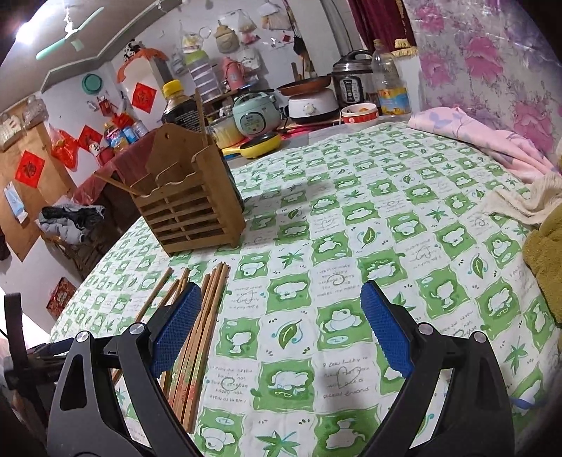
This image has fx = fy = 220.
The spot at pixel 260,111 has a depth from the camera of 86 cm.
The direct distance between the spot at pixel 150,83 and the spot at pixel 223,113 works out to 107 cm.
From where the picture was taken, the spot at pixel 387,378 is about 11 cm away.
